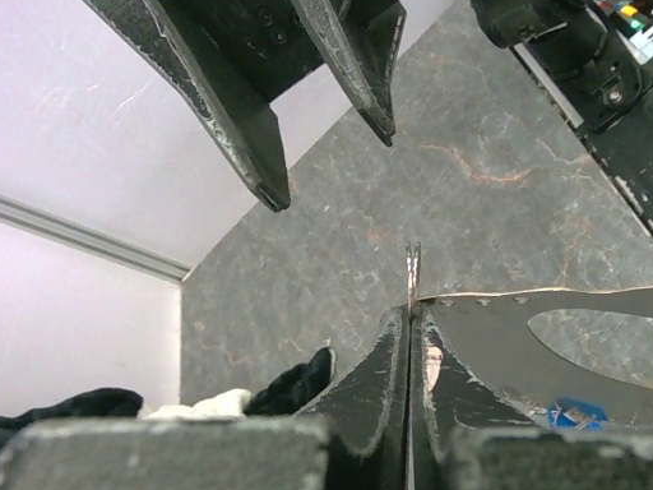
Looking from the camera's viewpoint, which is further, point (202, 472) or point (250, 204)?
point (250, 204)

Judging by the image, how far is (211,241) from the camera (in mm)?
1082

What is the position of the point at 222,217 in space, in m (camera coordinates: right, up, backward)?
(-0.181, 0.049, -1.040)

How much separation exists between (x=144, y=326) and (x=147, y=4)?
88.7cm

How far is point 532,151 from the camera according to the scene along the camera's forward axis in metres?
0.546

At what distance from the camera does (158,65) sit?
171 millimetres

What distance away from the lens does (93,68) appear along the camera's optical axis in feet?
2.683

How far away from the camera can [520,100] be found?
23.07 inches

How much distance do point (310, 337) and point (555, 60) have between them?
17.09 inches

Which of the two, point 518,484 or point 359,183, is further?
point 359,183

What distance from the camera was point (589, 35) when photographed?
1.612 feet

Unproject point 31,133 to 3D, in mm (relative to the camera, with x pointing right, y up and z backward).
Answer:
(-421, 162, -878)

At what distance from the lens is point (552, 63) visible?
51.8 cm

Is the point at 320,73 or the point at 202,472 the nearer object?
the point at 202,472

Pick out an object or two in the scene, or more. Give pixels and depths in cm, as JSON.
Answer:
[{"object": "strap", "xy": [648, 326], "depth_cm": 39.1}]

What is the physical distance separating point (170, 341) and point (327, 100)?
1.616ft

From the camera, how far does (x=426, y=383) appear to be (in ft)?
0.306

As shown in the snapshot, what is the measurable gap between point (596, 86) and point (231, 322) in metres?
0.617
